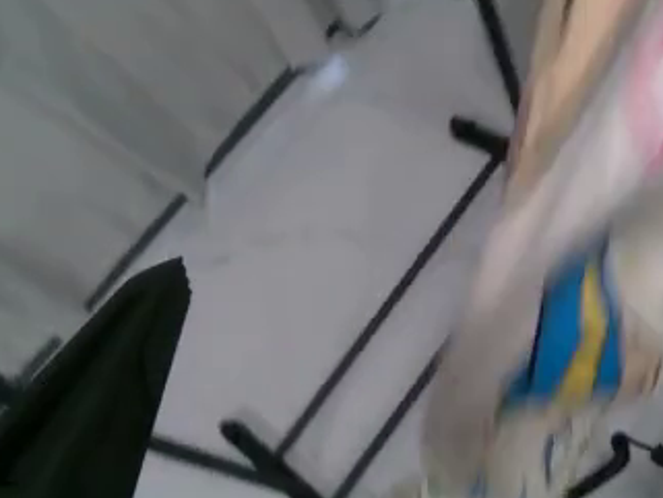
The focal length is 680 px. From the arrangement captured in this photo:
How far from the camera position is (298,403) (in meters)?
1.187

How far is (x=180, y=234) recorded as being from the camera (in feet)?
4.876

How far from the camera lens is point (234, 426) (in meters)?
1.192

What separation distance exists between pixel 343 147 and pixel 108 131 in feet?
1.497

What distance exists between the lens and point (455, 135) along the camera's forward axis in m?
1.294

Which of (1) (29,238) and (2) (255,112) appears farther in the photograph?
(2) (255,112)

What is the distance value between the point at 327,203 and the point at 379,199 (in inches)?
4.39

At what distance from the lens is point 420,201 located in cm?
127.3

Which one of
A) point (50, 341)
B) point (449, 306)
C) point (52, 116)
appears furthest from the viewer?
point (50, 341)

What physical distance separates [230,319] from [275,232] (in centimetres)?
19.8

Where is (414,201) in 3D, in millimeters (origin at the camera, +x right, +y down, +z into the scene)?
(159, -88, 1277)

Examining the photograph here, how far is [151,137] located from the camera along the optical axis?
1405 mm

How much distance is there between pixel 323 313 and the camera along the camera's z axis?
49.23 inches

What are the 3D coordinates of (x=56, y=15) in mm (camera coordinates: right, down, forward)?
(-472, -402, 1231)

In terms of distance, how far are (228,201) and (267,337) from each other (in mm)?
348

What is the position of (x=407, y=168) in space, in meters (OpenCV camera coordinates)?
(0.152, -0.155, 1.319)

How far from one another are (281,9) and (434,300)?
68.6cm

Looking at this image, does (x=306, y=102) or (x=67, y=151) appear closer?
(x=67, y=151)

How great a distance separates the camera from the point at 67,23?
1249 millimetres

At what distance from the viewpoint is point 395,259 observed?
1.237 metres

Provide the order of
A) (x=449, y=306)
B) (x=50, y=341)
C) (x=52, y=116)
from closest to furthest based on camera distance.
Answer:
(x=449, y=306), (x=52, y=116), (x=50, y=341)

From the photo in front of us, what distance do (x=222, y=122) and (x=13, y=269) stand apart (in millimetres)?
517
